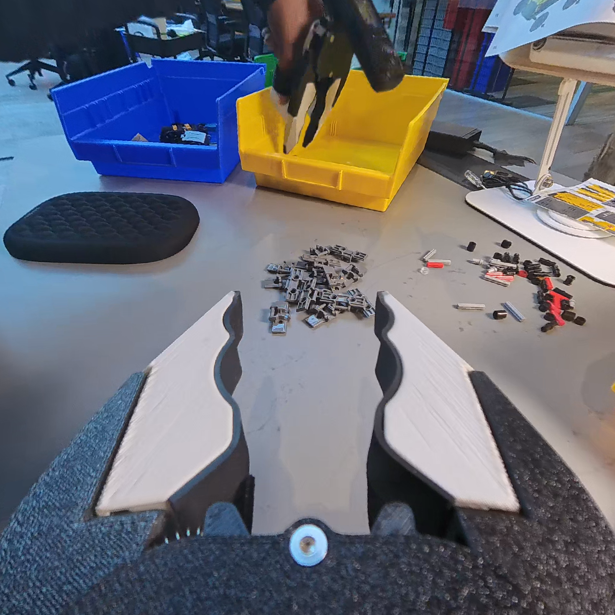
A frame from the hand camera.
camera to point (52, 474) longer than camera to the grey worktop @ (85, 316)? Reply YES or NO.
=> NO
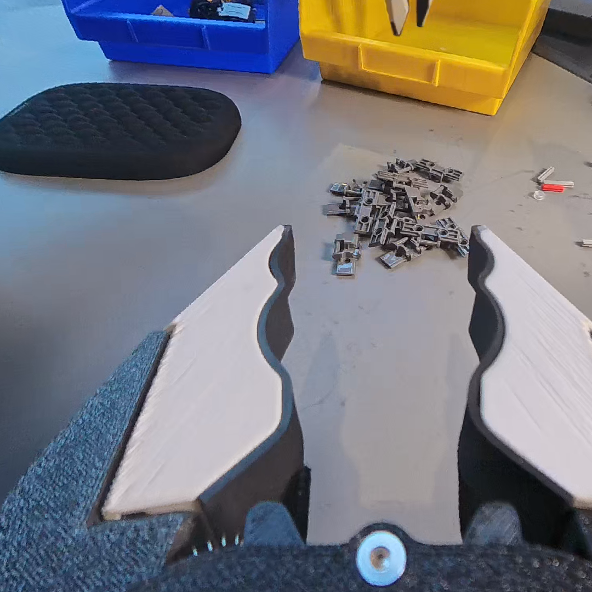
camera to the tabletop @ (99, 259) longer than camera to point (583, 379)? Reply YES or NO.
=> YES
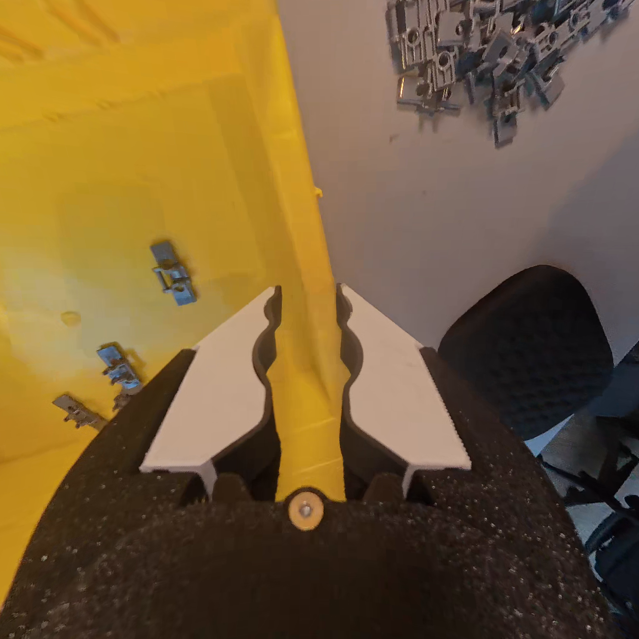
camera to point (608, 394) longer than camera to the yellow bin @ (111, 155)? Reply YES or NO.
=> YES
